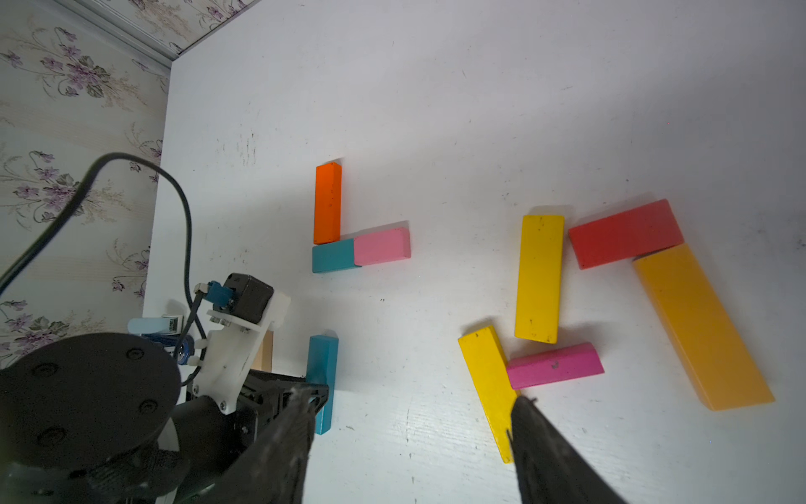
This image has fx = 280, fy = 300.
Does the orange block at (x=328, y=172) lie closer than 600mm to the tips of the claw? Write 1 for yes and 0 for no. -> 1
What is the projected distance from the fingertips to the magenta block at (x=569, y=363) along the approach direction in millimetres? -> I'd say 77mm.
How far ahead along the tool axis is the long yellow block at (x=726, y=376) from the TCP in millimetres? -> It's 57mm.
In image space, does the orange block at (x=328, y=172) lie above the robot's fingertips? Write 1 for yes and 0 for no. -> 1.
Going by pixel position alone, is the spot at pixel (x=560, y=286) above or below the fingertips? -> The spot at pixel (x=560, y=286) appears above the fingertips in the picture.
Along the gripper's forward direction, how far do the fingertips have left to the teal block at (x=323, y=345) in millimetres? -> Roughly 164mm.
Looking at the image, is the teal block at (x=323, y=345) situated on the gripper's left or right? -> I'd say left.
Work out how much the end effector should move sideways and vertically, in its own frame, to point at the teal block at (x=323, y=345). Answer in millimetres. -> Shift 91mm to the left and 129mm down.
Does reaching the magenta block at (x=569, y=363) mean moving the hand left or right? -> Right!
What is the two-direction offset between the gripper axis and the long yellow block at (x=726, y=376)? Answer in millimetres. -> It's 184mm to the right and 48mm down.
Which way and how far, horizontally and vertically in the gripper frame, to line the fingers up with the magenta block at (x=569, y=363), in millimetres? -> Go 106mm to the right and 60mm down.
